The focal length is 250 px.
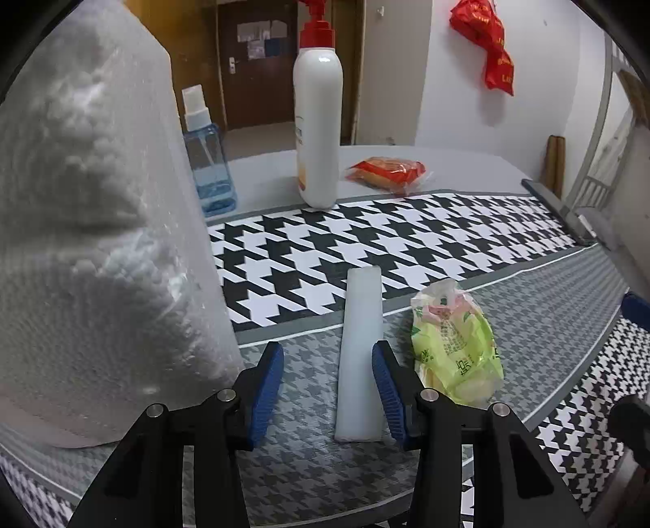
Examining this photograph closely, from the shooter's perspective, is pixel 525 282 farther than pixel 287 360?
Yes

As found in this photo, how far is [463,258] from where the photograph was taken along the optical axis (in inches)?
7.42

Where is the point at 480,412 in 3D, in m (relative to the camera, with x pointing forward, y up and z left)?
(0.066, -0.045, -0.053)

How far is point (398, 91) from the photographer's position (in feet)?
3.462

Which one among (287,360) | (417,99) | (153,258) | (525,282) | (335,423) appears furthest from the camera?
(417,99)

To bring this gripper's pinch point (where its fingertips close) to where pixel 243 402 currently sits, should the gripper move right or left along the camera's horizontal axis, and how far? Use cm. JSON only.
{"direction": "left", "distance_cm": 2.7}

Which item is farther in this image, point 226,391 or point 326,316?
point 326,316

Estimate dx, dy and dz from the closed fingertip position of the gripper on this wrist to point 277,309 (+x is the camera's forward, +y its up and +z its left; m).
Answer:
(0.026, 0.018, 0.031)

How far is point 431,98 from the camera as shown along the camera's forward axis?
2.957ft

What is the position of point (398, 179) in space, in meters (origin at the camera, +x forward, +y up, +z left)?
(0.236, 0.108, -0.074)

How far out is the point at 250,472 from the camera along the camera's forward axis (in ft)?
0.303

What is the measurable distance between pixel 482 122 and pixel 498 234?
4.556 ft

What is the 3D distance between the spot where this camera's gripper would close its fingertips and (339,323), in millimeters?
23

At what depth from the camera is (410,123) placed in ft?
3.507

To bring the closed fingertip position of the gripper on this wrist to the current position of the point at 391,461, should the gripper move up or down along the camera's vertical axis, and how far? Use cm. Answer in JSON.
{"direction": "down", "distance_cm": 5.3}

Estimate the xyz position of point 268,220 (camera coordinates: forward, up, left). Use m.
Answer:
(0.214, 0.056, 0.052)

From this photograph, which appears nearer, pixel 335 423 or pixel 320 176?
pixel 335 423

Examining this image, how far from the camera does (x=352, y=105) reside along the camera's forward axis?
6.870ft

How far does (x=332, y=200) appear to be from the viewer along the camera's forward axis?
0.222 meters

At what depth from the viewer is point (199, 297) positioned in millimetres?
73

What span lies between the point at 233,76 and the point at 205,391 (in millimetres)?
3729

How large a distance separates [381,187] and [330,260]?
123mm

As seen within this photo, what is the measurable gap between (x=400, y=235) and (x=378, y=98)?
5.273 feet

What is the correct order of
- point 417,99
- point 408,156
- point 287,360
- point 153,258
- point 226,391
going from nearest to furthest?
1. point 153,258
2. point 226,391
3. point 287,360
4. point 408,156
5. point 417,99

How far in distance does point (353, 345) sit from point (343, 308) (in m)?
0.030

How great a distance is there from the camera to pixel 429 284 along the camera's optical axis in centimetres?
17.1

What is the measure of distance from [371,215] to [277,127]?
337.2 cm
